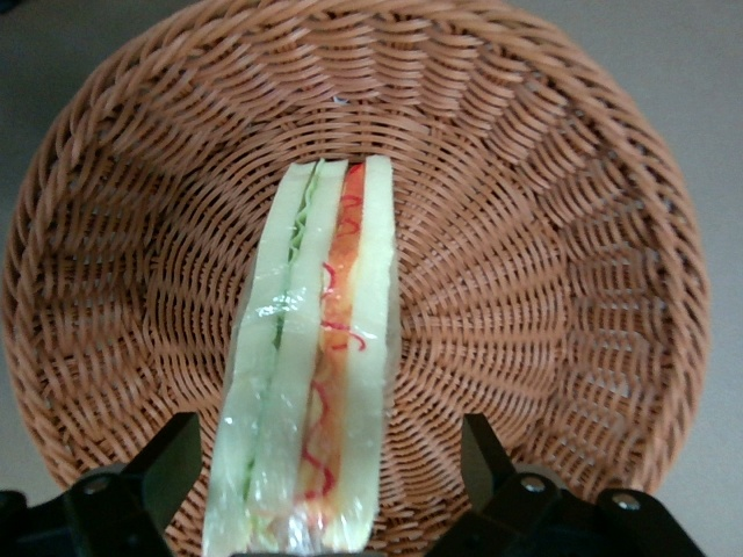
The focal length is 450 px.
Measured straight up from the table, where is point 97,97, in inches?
2.2
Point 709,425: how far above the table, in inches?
0.0
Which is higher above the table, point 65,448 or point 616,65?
point 65,448
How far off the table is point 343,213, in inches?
1.7
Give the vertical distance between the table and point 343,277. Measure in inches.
2.5
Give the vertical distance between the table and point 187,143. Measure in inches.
1.0
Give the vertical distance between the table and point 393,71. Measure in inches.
1.1
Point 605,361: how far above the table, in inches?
0.9
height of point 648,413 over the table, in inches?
1.6
